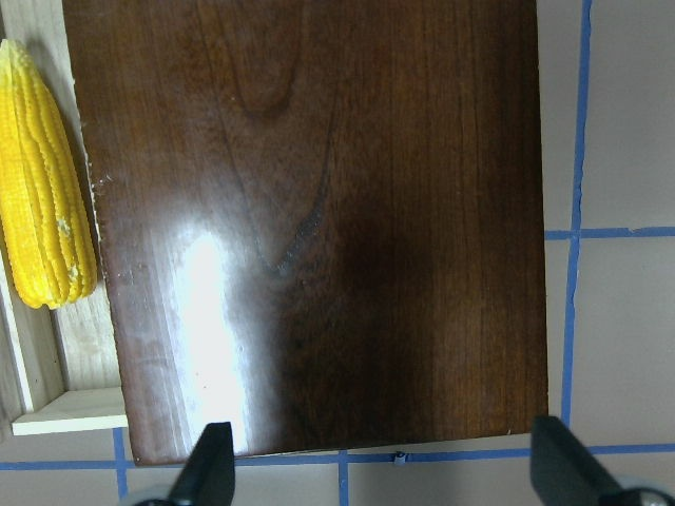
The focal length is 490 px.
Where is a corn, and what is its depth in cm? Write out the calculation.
Pixel: (50, 248)
Endpoints: (5, 41), (62, 303)
Span in pixels = sqrt((62 - 5)^2 + (303 - 41)^2) = 268 px
True span ≈ 19.3 cm
Distance from the camera = focal length * true span / span in pixels = 490 * 19.3 / 268 = 35.3 cm
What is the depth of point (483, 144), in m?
0.281
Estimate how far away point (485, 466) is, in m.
0.537
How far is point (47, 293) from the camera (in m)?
0.346
